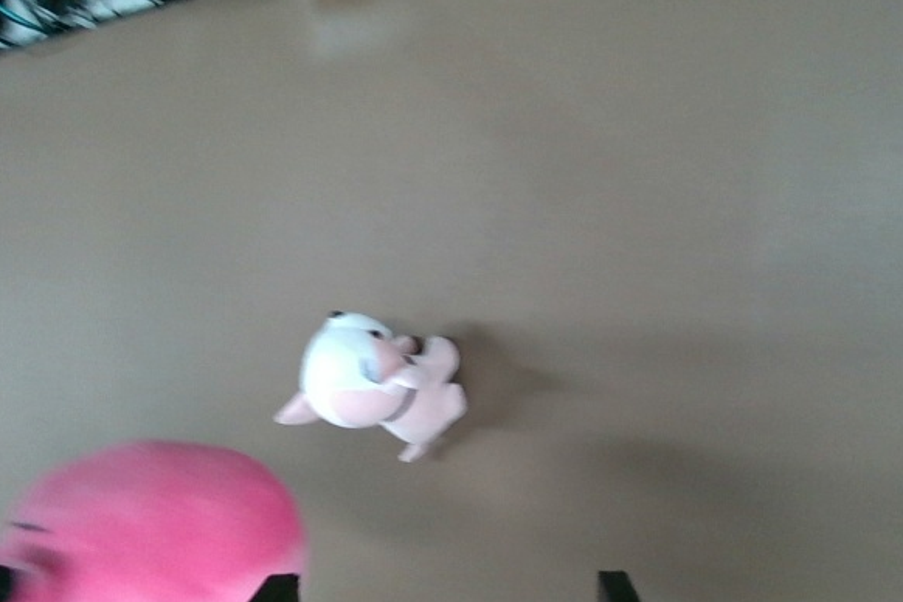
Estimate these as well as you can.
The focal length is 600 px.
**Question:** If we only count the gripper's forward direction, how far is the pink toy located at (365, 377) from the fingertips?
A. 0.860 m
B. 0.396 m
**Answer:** B

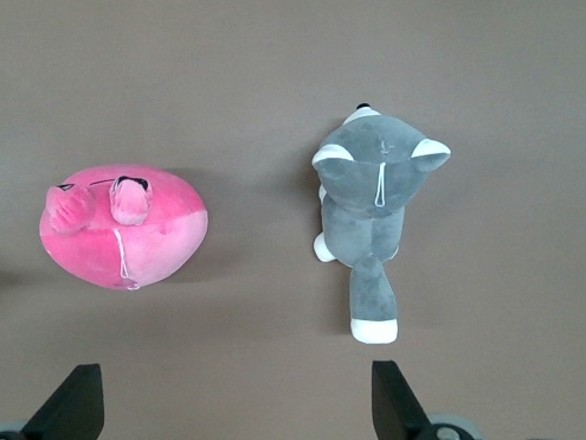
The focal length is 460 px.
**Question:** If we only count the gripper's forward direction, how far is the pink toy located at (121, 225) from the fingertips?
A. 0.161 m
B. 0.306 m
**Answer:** B

